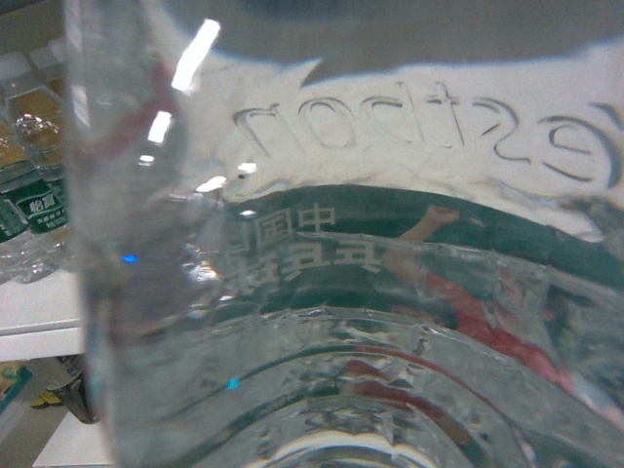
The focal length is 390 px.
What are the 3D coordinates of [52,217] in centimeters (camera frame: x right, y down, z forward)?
(-28.8, -2.6, 41.7)

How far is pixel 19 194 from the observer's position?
15.64 inches

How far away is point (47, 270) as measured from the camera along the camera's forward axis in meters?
0.463

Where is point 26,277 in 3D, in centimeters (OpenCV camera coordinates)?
(-34.9, 4.2, 46.1)

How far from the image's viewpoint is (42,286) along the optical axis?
459mm

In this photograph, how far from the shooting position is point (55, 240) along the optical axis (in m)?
0.437

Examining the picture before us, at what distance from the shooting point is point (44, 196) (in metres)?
0.396

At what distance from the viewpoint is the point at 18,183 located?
0.383m

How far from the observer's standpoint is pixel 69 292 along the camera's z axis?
0.431 metres

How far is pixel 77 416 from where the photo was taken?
639 millimetres

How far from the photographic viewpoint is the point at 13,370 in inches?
26.53

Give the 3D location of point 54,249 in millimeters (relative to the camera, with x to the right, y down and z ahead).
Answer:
(-307, 8, 448)
